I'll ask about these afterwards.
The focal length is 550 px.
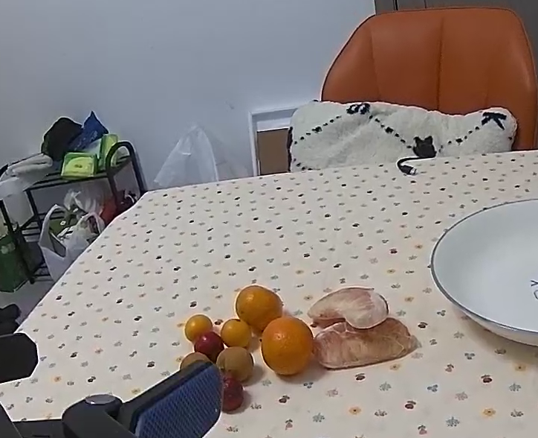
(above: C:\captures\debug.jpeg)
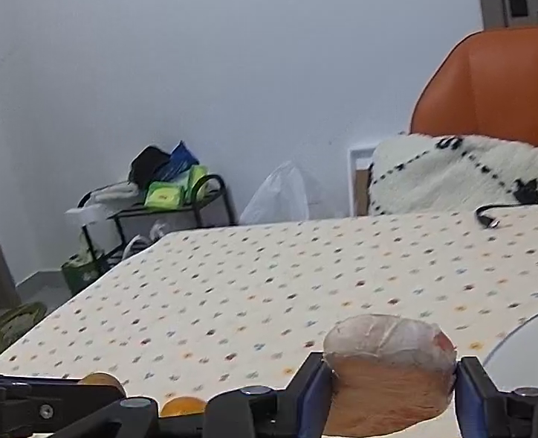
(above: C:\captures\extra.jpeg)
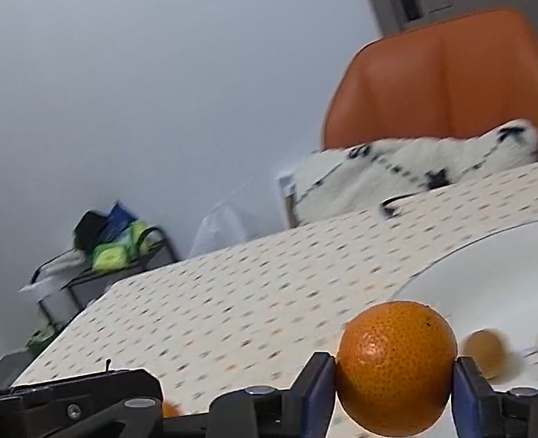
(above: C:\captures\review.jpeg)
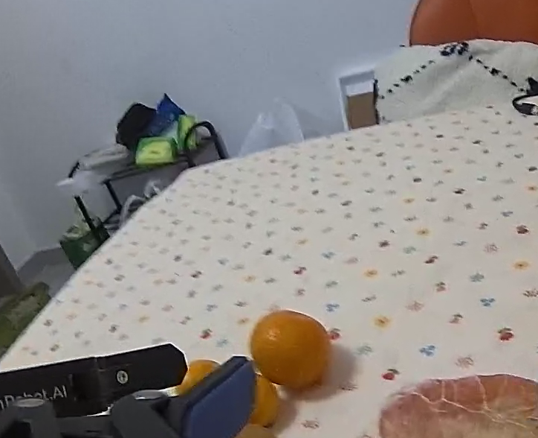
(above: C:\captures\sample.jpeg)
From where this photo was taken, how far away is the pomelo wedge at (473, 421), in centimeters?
Maybe 18.1cm.
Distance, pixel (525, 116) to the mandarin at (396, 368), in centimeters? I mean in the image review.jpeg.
They're about 80.2cm apart.
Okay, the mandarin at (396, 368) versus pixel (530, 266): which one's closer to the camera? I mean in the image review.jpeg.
The nearer one is the mandarin at (396, 368).
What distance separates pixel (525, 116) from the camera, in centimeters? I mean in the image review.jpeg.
I'd estimate 80.2cm.
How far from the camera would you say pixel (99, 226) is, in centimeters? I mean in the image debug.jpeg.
Depth: 189.9cm.
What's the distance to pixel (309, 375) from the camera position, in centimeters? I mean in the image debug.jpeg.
Around 39.1cm.
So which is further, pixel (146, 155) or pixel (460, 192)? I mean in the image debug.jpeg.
Pixel (146, 155), by depth.
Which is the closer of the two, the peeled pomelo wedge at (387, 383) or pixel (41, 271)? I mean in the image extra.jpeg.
The peeled pomelo wedge at (387, 383) is closer.
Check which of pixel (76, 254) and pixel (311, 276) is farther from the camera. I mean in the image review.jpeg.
It's pixel (76, 254).
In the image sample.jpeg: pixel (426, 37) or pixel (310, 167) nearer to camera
The closer one is pixel (310, 167).
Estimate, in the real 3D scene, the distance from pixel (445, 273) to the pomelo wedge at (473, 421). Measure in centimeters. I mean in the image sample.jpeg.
~12.1cm
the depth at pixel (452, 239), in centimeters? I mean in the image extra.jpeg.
Somewhere near 46.6cm.
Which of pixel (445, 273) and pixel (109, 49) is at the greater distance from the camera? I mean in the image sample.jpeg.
Pixel (109, 49) is farther.
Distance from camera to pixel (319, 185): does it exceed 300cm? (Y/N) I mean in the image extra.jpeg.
N
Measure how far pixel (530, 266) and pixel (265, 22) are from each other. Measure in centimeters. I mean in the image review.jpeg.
They're about 159.5cm apart.
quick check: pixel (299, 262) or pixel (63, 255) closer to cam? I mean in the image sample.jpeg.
Pixel (299, 262), it seems.
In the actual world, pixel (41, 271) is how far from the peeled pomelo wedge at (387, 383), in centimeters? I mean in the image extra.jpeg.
I get 300.3cm.
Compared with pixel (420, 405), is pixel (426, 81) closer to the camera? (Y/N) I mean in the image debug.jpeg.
N
